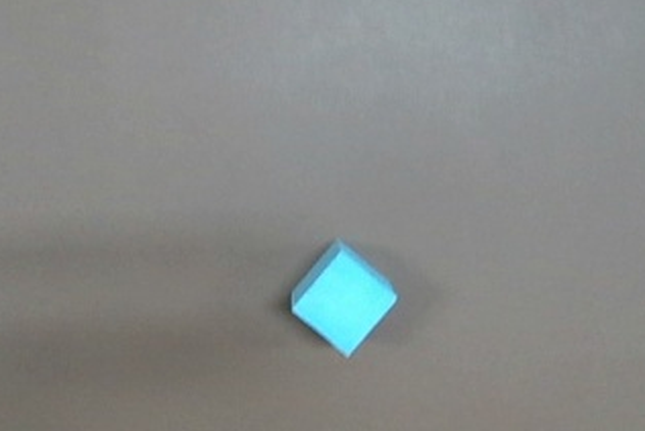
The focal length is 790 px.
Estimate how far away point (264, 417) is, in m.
0.686
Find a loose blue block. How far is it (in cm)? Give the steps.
Pixel: (343, 297)
Edges: (314, 332), (370, 265)
Size in pixels = √((370 - 314)² + (332 - 265)²) = 87 px
True size ≈ 6.8 cm
Depth = focal length · true size / size in pixels = 790 · 6.8 / 87 = 61.7 cm
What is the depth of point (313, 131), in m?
0.654
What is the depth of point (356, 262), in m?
0.618
